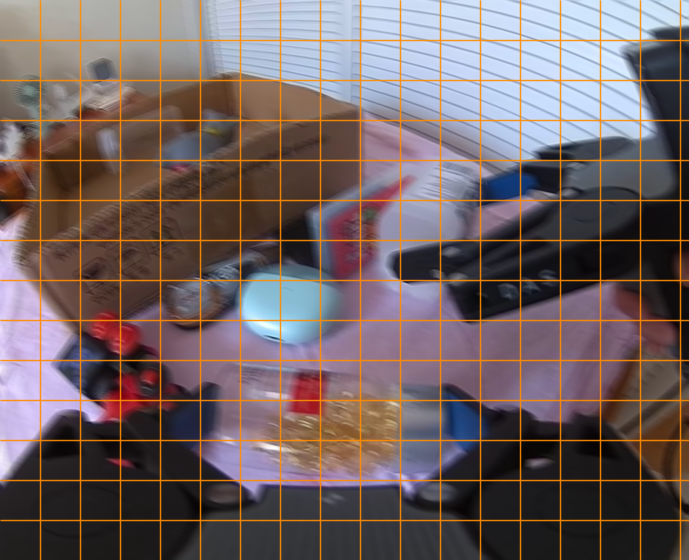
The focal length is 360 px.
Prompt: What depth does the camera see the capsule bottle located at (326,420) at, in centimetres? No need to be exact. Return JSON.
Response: {"estimate_cm": 12}

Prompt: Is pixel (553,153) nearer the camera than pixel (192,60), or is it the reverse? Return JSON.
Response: {"estimate": "pixel (553,153)"}

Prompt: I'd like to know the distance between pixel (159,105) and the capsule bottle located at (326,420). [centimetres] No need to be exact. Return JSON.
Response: {"estimate_cm": 40}

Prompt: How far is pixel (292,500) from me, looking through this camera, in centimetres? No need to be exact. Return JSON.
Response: {"estimate_cm": 5}

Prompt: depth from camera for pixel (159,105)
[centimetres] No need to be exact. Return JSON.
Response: {"estimate_cm": 34}

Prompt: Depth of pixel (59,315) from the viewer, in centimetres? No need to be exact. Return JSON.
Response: {"estimate_cm": 17}

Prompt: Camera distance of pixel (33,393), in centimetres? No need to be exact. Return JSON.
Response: {"estimate_cm": 16}

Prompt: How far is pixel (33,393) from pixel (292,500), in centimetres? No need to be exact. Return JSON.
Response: {"estimate_cm": 23}

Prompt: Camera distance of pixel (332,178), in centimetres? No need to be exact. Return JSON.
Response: {"estimate_cm": 27}

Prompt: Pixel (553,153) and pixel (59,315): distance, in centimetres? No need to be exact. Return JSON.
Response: {"estimate_cm": 32}

